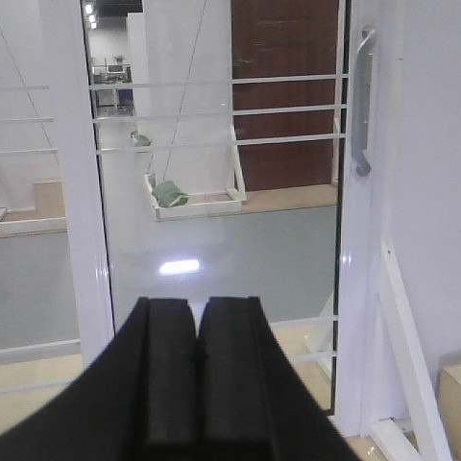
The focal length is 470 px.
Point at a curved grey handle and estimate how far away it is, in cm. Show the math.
Position in the image: (370, 36)
Endpoints: (360, 175), (367, 26)
Apparent size = √((367 − 360)² + (175 − 26)²) = 149 px
Real size ≈ 35.2 cm
Distance = focal length × real size / apparent size = 470 × 35.2 / 149 = 111.0 cm
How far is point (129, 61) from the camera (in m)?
1.10
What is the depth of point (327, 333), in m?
1.36
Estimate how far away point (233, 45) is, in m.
1.08
